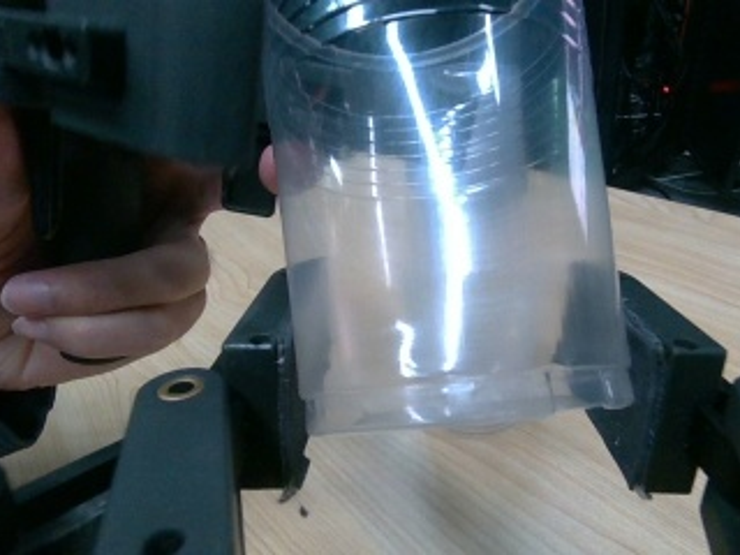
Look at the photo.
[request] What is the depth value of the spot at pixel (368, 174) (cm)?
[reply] The spot at pixel (368, 174) sits about 7.1 centimetres away.
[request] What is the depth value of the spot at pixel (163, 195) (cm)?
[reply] The spot at pixel (163, 195) sits about 16.9 centimetres away.
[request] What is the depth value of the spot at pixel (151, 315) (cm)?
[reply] The spot at pixel (151, 315) sits about 16.7 centimetres away.
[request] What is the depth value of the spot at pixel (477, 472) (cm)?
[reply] The spot at pixel (477, 472) sits about 25.6 centimetres away.
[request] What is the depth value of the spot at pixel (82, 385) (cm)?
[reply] The spot at pixel (82, 385) sits about 36.4 centimetres away.
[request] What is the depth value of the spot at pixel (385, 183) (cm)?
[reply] The spot at pixel (385, 183) sits about 7.0 centimetres away.
